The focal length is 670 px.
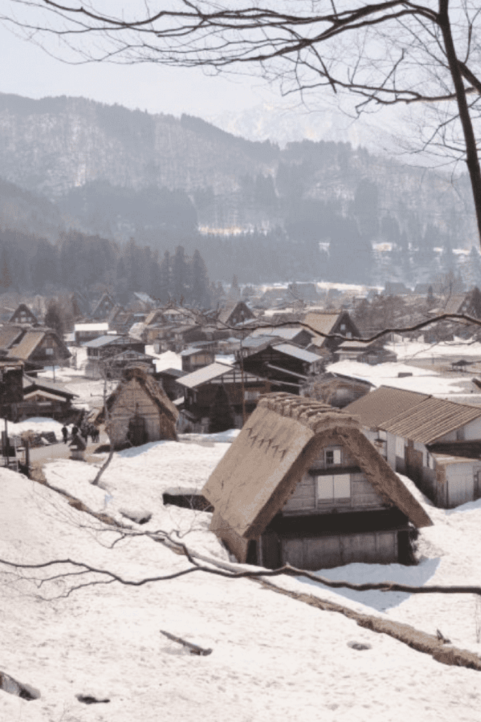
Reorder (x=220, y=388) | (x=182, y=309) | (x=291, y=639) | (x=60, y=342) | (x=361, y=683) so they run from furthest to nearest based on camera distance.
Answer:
(x=60, y=342) > (x=220, y=388) > (x=291, y=639) > (x=361, y=683) > (x=182, y=309)

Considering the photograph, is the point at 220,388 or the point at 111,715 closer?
the point at 111,715

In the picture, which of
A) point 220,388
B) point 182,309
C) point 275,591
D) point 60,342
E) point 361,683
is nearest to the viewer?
point 182,309

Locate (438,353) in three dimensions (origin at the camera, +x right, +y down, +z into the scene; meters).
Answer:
(22.11, -0.83, 75.38)

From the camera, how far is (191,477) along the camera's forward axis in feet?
81.9

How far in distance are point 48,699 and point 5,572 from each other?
5398mm

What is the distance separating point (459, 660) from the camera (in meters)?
9.91

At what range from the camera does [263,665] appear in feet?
32.5

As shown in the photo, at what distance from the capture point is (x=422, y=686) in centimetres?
877

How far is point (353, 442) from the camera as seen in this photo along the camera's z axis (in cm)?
1645

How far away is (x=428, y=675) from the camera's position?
30.1 feet

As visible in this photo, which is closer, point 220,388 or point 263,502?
point 263,502

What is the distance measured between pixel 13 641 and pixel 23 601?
207 cm

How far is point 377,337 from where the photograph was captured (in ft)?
14.2

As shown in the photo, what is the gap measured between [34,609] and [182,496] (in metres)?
10.1

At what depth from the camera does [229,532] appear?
17.3 m

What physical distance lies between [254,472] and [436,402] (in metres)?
13.0

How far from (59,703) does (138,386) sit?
24785mm

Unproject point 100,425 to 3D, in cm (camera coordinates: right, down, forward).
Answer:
(-769, 354, 3703)

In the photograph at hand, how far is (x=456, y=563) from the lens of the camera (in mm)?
17234

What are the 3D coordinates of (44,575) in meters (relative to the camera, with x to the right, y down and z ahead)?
(-3.85, 4.22, 13.27)

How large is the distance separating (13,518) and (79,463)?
952 cm

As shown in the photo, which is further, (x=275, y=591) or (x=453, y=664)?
(x=275, y=591)
